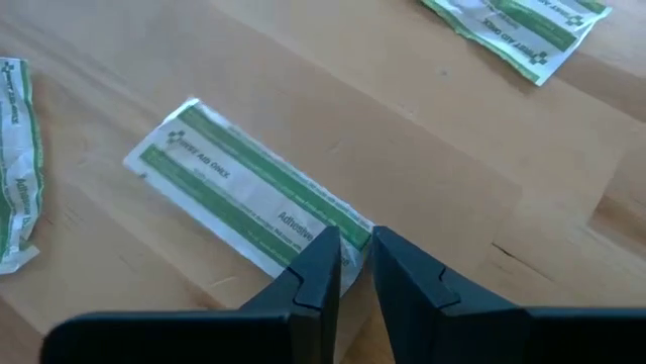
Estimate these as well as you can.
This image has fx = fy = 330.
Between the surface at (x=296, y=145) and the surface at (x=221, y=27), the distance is 5.7 centimeters.
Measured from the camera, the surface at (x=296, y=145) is 11.5 centimeters away.
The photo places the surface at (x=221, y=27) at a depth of 12.6 centimeters.
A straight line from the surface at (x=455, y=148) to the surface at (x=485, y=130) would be 1.2 centimeters long.
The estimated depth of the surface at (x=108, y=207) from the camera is 11.6 centimeters.
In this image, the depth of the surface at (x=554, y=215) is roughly 10.5 centimeters.
